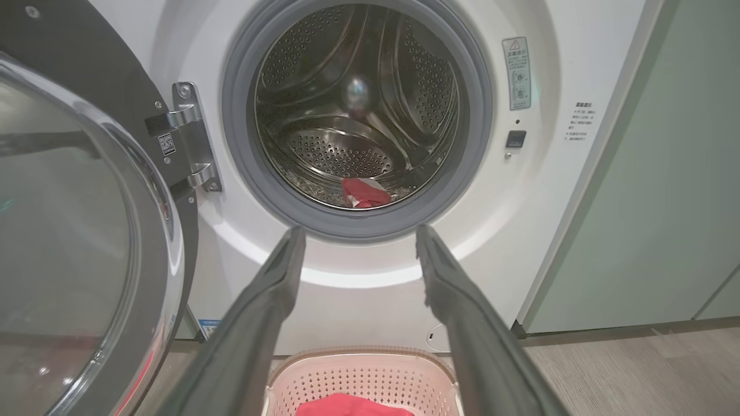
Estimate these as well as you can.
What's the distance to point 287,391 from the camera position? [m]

0.463 meters, roughly.

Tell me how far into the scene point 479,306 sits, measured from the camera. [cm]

Its depth is about 7.4 centimeters.

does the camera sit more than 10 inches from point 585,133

yes

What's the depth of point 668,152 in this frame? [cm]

37.5 centimeters from the camera.

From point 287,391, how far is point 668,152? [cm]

It comes to 67.5 centimeters.

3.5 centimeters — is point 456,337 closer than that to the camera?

no

